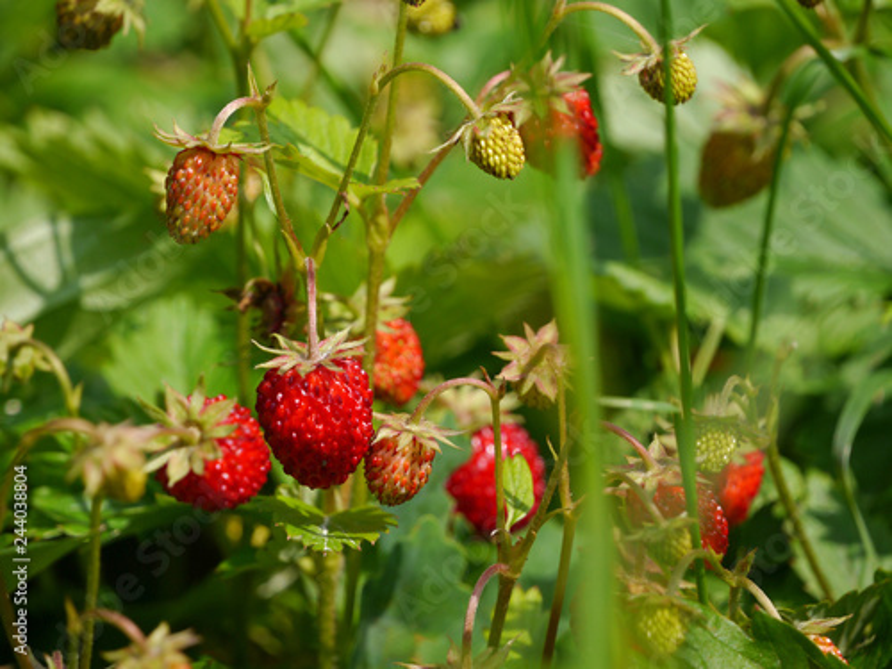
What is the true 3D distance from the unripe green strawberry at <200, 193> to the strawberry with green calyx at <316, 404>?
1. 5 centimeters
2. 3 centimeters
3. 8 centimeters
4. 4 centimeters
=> 2. 3 centimeters
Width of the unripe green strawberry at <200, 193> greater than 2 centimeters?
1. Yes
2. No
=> 2. No
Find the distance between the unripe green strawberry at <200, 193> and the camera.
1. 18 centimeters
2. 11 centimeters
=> 1. 18 centimeters
